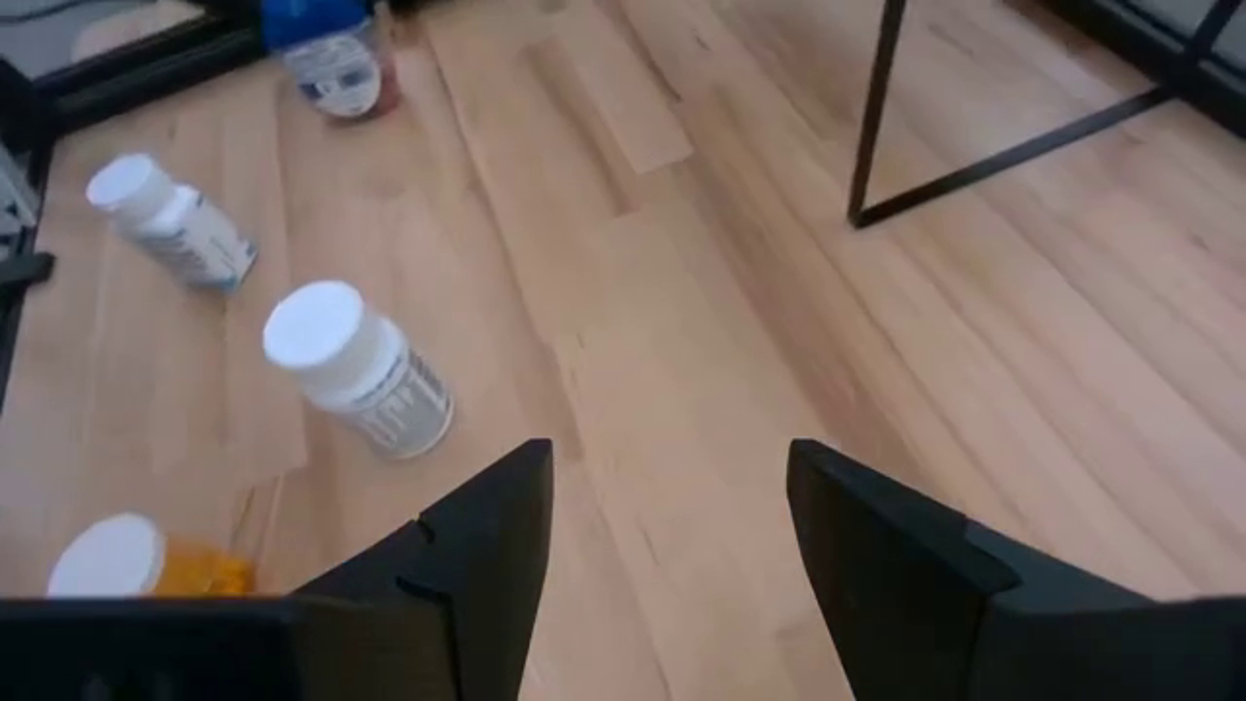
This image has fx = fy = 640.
If someone looked at this image through the back of the sheet, on which side of the cap located at (109,563) would they see the white bottle located at (370,380), right or left? -> left
If a laser dot intended for the white bottle located at (370,380) fell on the cap located at (109,563), would the dot be off to the left or right of where it should be? -> left
